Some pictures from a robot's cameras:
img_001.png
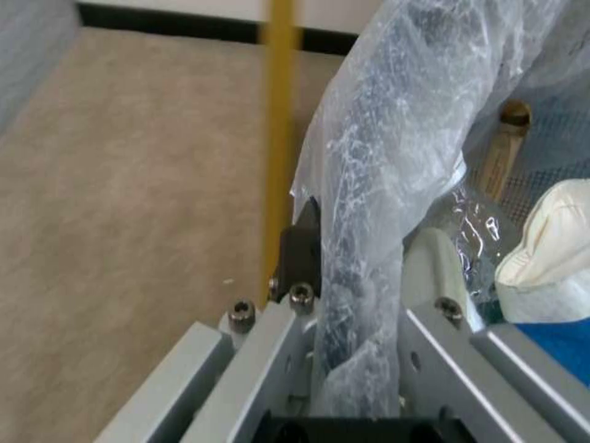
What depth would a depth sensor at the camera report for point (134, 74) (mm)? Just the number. 721
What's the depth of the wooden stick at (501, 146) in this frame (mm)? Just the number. 187
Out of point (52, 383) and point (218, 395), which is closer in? point (218, 395)
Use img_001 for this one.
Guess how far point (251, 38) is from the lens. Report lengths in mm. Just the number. 845
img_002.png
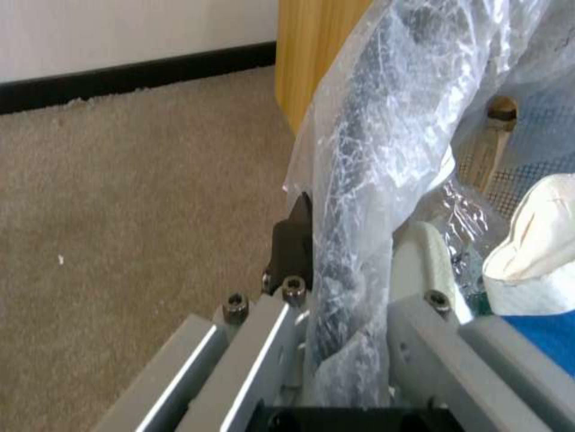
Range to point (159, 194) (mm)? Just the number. 534
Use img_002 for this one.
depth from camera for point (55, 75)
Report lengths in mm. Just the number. 613
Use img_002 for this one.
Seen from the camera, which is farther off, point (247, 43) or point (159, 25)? point (247, 43)
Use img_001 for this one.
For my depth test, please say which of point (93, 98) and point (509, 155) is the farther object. point (93, 98)
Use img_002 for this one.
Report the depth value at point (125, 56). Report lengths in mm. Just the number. 650
